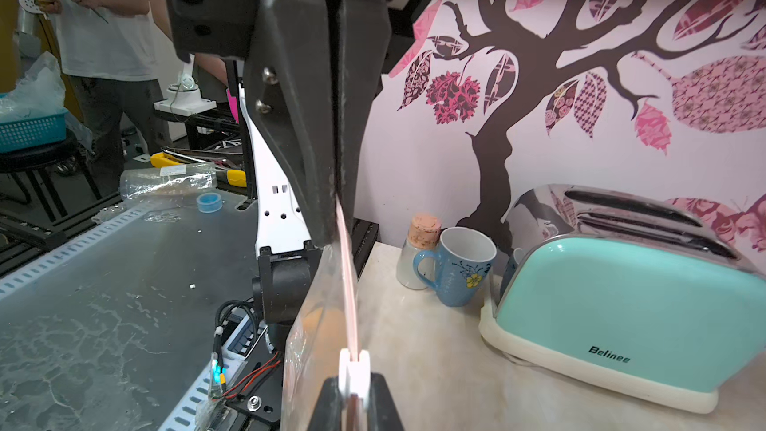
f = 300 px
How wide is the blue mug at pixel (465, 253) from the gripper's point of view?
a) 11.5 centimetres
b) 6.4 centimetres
a)
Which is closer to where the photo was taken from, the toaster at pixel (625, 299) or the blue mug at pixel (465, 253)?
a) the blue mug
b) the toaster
b)
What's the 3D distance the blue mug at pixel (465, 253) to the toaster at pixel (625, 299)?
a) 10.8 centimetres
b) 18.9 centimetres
b)
